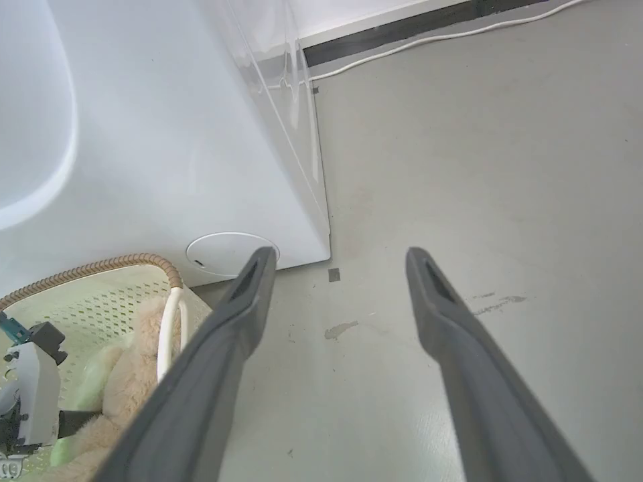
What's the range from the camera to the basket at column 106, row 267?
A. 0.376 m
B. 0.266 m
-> A
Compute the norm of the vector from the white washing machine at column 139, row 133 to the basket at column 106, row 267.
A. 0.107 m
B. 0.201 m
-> B
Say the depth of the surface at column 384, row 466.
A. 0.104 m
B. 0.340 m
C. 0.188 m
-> B
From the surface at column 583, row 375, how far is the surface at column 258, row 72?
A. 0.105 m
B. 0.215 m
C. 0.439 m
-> C
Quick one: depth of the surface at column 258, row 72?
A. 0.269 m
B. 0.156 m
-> A
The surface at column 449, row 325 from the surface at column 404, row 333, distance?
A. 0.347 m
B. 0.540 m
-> A
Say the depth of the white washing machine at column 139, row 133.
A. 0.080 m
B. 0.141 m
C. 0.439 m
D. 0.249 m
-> D
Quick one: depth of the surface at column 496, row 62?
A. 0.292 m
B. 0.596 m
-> B
